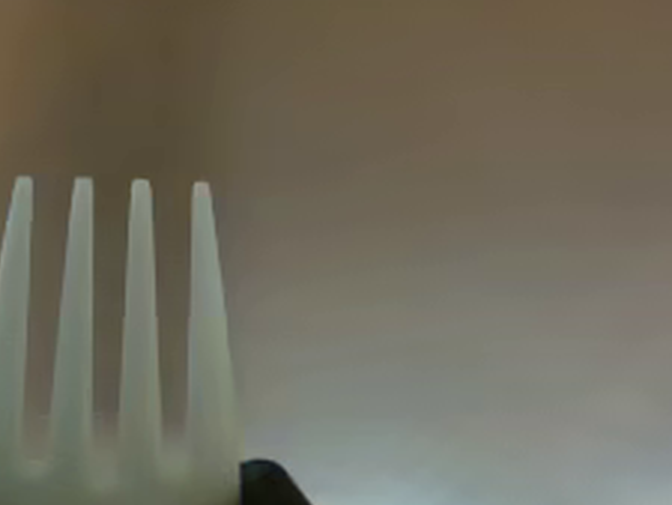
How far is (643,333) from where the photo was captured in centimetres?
24.5

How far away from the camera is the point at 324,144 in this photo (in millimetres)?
239

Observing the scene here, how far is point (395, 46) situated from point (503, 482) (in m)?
0.107

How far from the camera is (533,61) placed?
0.772 ft

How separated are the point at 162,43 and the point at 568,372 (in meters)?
0.123

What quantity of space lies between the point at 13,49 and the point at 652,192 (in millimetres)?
155

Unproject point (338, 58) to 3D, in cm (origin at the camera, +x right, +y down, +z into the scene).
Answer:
(0.0, -4.6, 23.5)

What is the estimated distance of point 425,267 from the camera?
0.798 feet

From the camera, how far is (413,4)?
23.3 cm

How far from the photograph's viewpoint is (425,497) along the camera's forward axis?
25.2 centimetres

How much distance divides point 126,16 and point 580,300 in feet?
0.414

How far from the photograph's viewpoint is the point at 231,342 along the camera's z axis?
0.809 feet

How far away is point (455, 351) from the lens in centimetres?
24.7

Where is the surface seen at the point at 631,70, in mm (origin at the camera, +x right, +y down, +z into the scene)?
(64, -41, 235)

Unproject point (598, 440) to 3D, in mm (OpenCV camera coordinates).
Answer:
(58, 43, 250)

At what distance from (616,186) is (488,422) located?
0.062m

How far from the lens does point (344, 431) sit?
250 millimetres

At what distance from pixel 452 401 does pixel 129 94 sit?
10.8 cm
